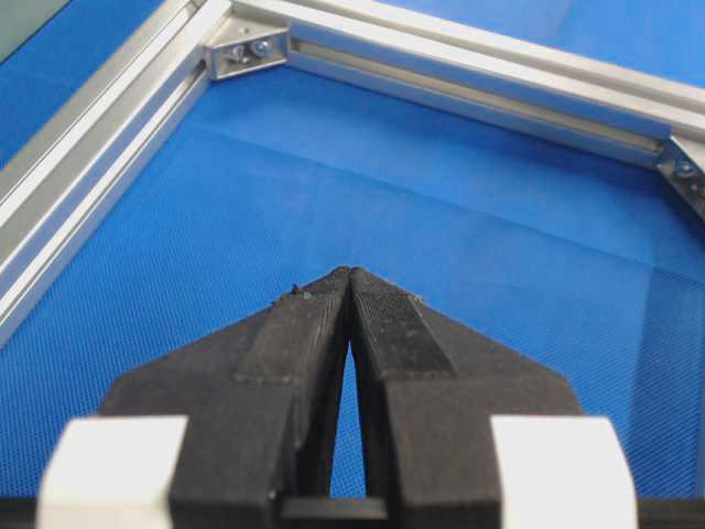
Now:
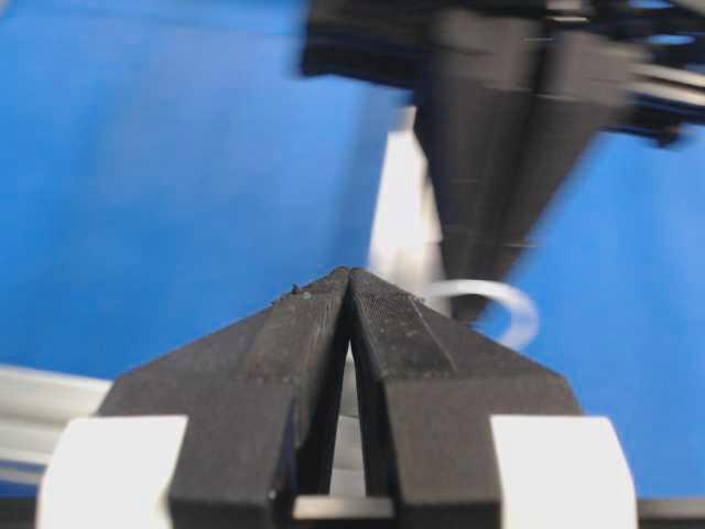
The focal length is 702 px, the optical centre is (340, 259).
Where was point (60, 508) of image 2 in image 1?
on the gripper
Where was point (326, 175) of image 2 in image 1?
hidden
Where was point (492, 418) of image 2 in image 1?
on the gripper
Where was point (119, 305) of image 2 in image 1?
out of view
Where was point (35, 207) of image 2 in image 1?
hidden
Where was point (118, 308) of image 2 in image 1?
out of view
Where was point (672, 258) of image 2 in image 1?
out of view
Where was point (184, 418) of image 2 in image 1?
on the gripper
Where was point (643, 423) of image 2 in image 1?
out of view
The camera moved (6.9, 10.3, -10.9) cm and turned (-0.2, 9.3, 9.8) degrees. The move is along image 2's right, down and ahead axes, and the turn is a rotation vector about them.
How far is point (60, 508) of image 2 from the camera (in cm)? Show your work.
In image 1: it moves with the camera, so can't triangulate
Depth by eye ≈ 6.1 cm
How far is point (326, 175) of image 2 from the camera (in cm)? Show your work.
In image 1: hidden, so can't triangulate
Depth by eye ≈ 33.7 cm
